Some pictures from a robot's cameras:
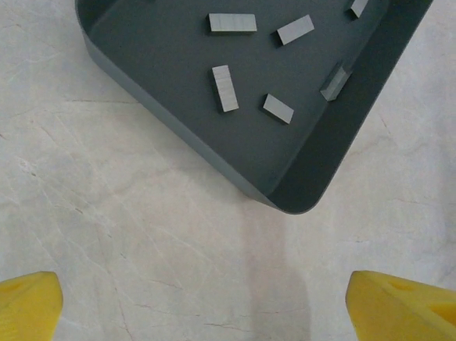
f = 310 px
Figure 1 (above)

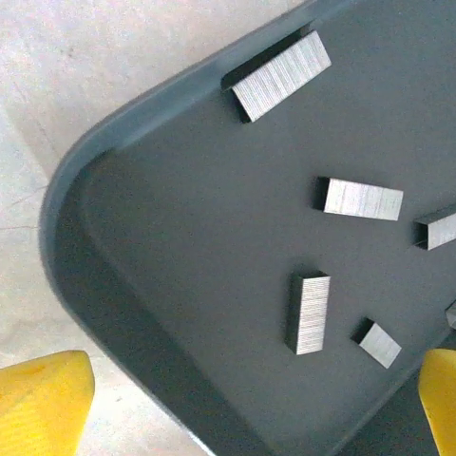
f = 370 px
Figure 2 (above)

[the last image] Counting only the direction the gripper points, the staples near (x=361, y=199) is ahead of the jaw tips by 2.5 inches.
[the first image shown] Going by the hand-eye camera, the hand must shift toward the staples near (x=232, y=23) up.
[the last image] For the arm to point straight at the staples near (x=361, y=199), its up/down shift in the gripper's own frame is 0.8 inches up.
